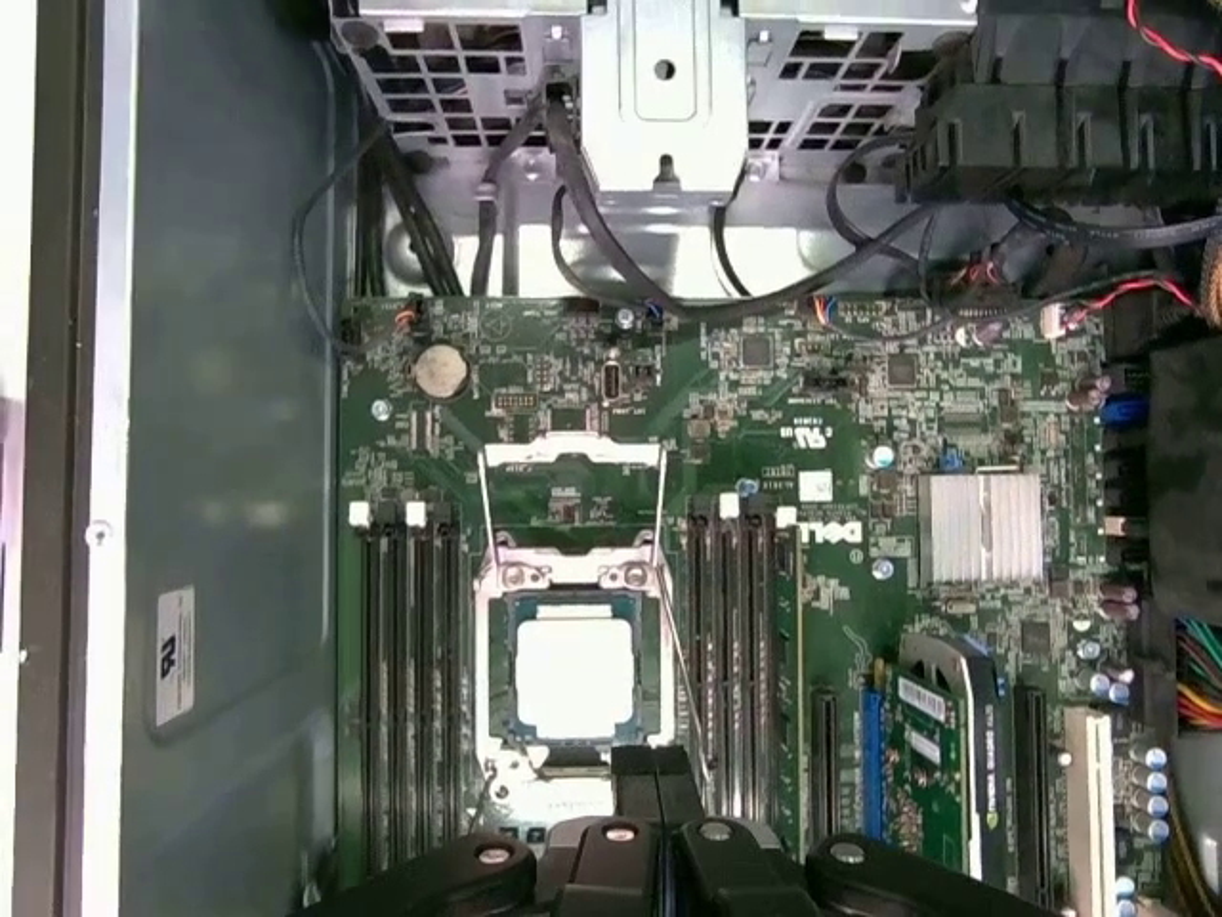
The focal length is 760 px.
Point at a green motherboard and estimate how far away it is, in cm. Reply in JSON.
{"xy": [753, 467], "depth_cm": 29.6}
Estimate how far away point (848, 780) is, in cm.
29.0
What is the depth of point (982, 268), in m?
0.291
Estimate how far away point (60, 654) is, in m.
0.139
